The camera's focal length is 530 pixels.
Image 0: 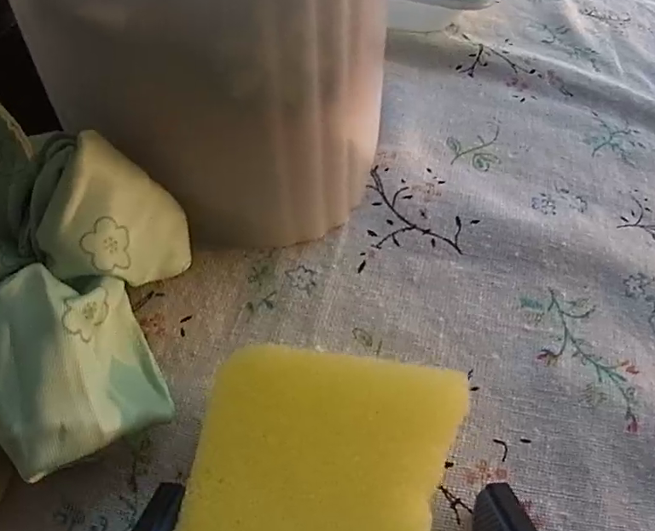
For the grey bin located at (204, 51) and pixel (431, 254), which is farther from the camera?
pixel (431, 254)
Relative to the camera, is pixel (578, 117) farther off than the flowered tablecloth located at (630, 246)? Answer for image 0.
yes
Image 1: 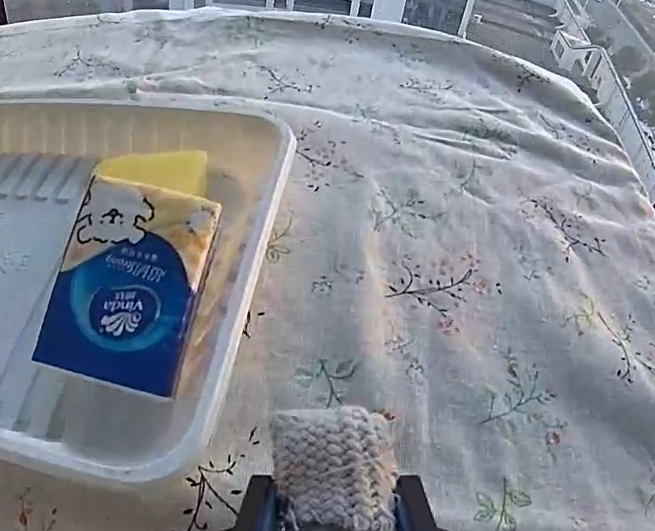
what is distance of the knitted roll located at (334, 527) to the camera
0.098 meters
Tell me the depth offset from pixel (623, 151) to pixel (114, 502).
-0.209 meters
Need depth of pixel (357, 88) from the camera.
0.356 meters
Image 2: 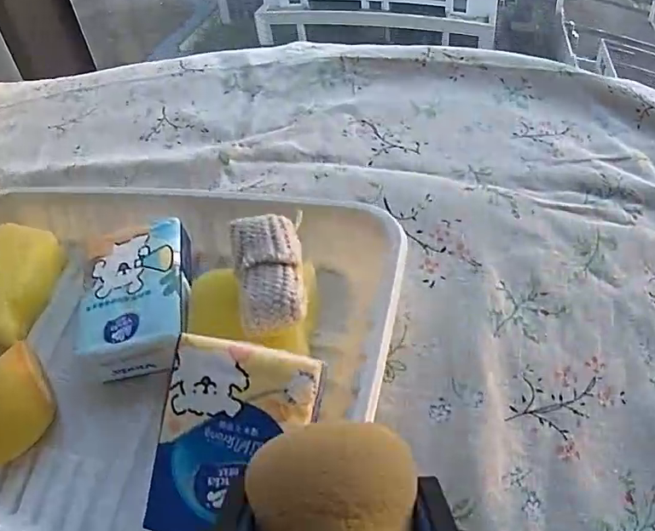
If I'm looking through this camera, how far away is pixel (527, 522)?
0.174 meters
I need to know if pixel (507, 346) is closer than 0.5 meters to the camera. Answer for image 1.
yes
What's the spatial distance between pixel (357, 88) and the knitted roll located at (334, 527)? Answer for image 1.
0.315 meters
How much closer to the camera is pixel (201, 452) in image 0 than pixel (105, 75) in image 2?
0.346 meters
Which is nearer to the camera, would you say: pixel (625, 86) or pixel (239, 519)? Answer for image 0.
pixel (239, 519)
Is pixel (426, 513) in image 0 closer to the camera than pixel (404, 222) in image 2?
yes
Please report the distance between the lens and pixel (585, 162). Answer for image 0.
0.191 meters
